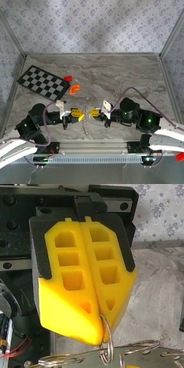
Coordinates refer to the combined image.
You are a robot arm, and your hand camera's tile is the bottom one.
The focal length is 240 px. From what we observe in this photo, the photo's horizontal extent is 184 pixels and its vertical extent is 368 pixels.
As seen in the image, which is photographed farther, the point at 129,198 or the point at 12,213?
the point at 129,198

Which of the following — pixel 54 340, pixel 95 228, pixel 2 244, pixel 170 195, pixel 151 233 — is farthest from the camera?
pixel 151 233

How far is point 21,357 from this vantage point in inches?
17.08

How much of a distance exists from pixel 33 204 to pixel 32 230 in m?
0.026

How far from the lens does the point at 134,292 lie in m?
0.572

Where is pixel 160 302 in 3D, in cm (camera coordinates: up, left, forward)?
(-6.2, -16.0, 54.5)

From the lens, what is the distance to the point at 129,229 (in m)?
0.183

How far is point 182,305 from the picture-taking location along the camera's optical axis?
1.698 ft

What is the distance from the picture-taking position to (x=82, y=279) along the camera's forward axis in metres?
0.121

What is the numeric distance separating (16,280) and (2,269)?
20.9 centimetres

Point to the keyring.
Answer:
(169,353)

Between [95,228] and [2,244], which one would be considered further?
[2,244]

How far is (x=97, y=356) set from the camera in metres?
0.116

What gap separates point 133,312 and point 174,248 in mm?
309

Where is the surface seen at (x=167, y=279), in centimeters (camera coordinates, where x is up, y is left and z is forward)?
(-0.8, -19.6, 61.0)

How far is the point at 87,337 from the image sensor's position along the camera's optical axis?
11.6 cm

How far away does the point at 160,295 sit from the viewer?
0.562 meters

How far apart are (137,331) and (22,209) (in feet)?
1.281
